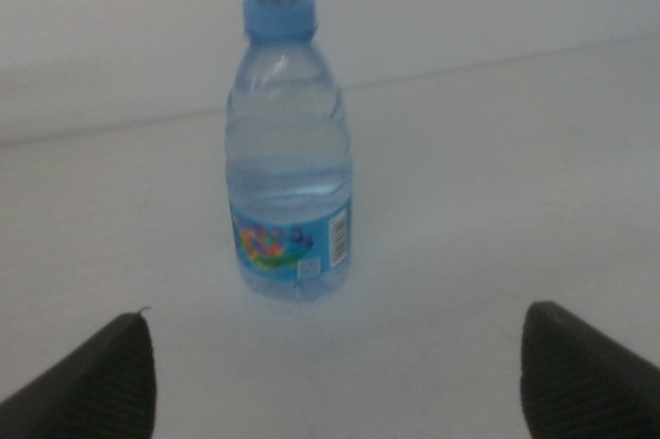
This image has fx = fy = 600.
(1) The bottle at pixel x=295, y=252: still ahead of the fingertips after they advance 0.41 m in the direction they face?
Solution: nope
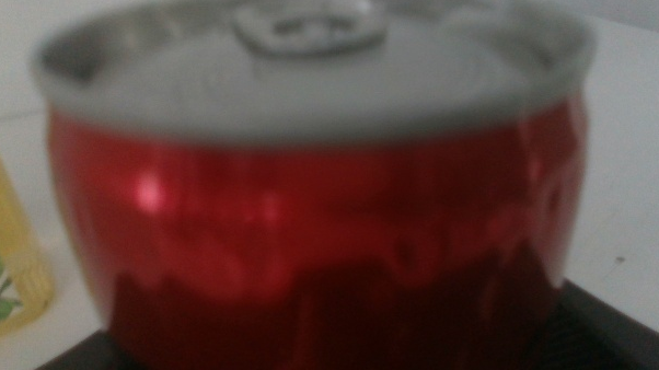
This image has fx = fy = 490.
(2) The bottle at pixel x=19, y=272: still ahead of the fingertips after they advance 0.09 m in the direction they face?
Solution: nope
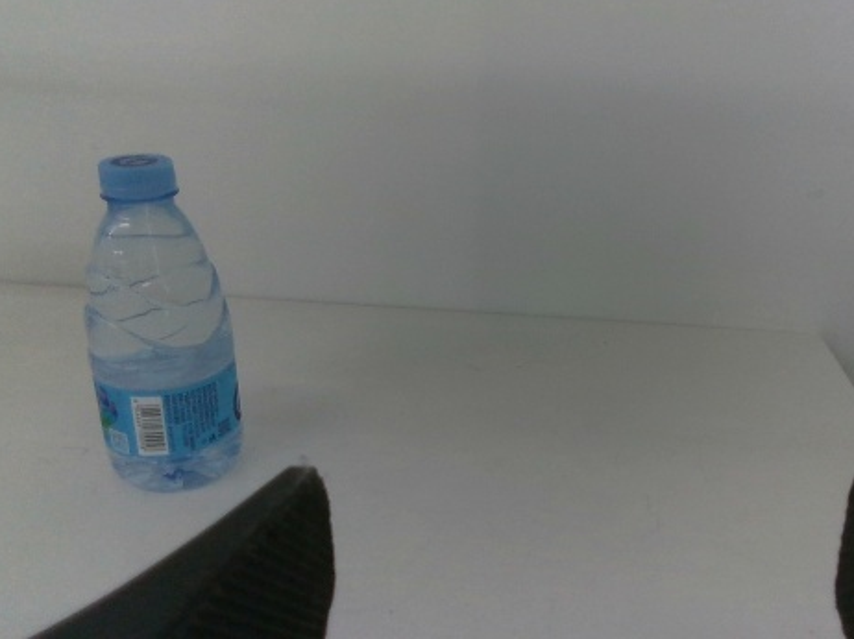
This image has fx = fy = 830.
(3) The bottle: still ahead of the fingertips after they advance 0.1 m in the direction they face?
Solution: yep
